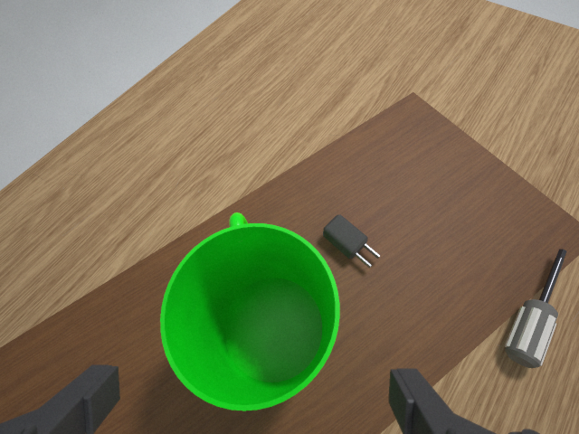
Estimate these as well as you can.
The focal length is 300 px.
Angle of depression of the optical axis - 65 degrees
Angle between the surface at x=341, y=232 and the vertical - 89 degrees
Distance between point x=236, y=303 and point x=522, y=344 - 23.8 centimeters
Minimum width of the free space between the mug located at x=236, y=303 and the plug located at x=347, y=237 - 4.8 centimeters
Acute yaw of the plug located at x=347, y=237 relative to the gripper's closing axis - 45 degrees
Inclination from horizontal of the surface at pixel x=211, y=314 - 88 degrees
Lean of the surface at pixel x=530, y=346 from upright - 84 degrees
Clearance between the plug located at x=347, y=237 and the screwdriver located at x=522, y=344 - 12.0 centimeters
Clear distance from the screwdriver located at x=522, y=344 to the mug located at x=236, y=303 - 14.6 centimeters
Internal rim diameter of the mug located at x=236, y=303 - 9.3 centimeters
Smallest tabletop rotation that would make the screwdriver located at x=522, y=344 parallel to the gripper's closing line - 55 degrees
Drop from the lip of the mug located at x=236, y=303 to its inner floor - 11.9 centimeters
